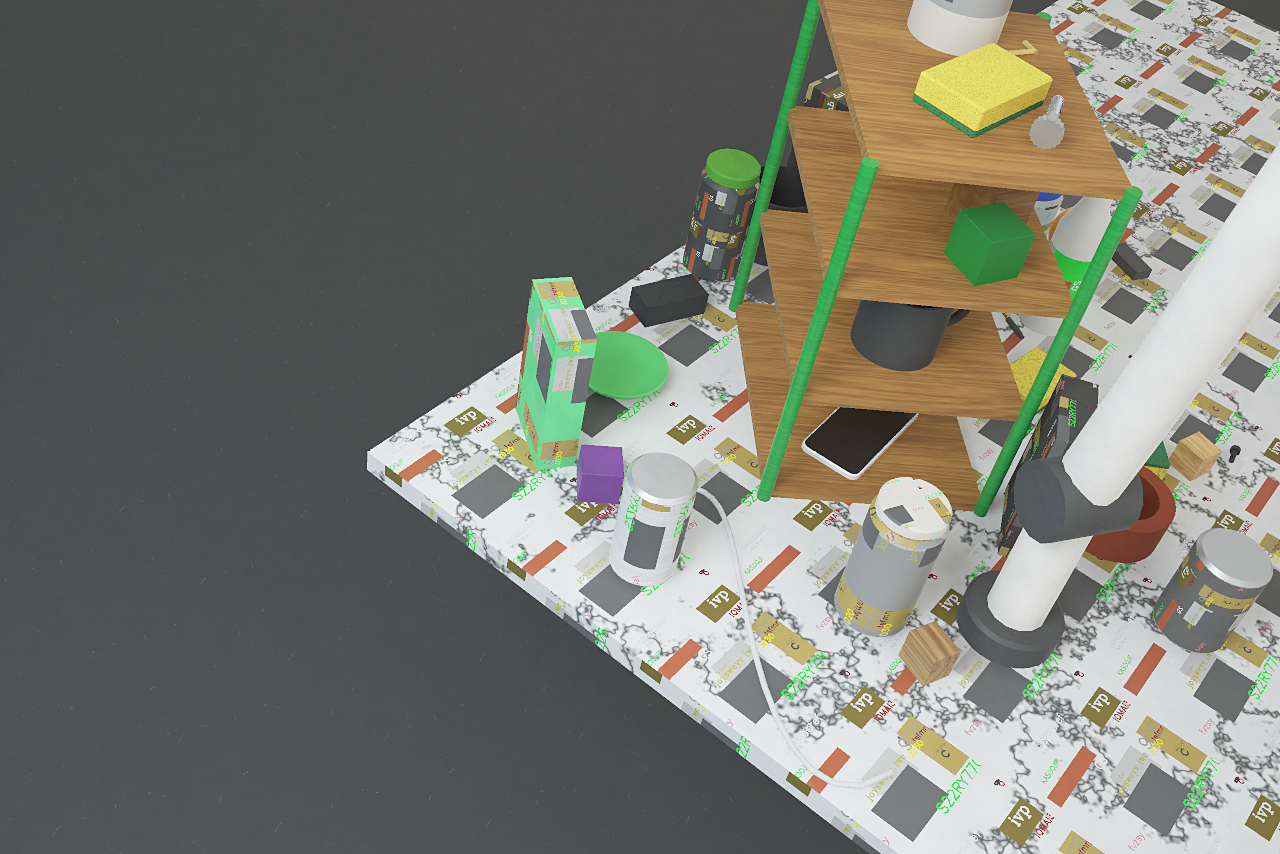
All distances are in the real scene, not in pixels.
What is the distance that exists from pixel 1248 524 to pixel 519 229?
1.59 m

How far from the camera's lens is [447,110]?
302.0 cm

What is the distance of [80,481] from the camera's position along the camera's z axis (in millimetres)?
2141

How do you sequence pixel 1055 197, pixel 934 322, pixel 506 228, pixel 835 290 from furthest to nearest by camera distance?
1. pixel 506 228
2. pixel 1055 197
3. pixel 934 322
4. pixel 835 290

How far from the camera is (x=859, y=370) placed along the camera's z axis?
55.05 inches

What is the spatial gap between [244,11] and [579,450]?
2.13 m

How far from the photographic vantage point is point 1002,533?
1456mm

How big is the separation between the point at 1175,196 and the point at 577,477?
1.08m

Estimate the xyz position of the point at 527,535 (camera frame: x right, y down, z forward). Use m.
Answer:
(-0.109, 0.105, 1.368)

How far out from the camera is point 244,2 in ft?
10.51

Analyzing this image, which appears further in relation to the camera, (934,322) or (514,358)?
(514,358)

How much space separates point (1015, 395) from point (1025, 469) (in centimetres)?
18.1

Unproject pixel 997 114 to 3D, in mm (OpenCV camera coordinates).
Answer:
(310, -271, 1231)

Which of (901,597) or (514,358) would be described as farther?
(514,358)

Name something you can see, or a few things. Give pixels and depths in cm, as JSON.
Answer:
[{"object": "bolt", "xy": [1049, 126], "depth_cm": 121.9}]

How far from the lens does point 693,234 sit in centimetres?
166.7

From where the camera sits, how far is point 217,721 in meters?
1.89

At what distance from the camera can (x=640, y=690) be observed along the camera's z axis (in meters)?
2.03
